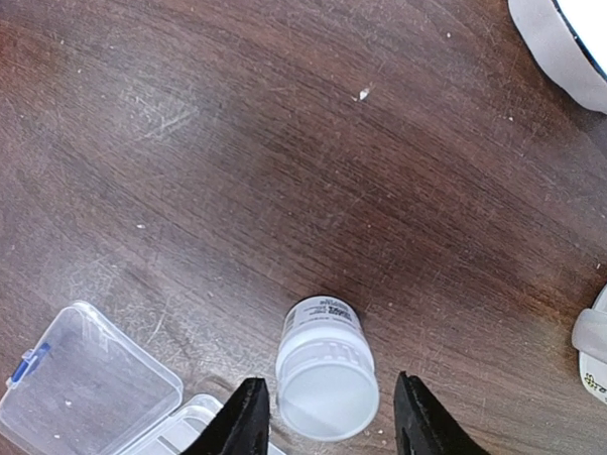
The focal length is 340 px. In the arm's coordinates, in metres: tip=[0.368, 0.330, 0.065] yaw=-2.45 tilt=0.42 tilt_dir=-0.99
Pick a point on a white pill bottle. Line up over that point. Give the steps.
White pill bottle: at (327, 383)
Where the gripper would land: (331, 393)
Gap right in the picture ~ -0.002 m
Gap up in the picture ~ 0.010 m
Picture right, in the arm's axes = (cos(yaw), sin(yaw)) = (cos(-2.45), sin(-2.45)) = (-0.770, -0.638)
Picture up, in the arm's axes = (-sin(yaw), cos(yaw)) = (0.638, -0.770)
Move = gap right * picture right + gap up * picture up = -0.002 * (-0.770, -0.638) + 0.010 * (0.638, -0.770) = (0.008, -0.006) m
Target = tip + move = (0.368, 0.330) + (0.008, -0.006) = (0.376, 0.324) m
Distance to move = sqrt(0.008**2 + (-0.006)**2) = 0.010 m
Lined up before moving (within 0.02 m)? 0.010 < 0.02, so yes
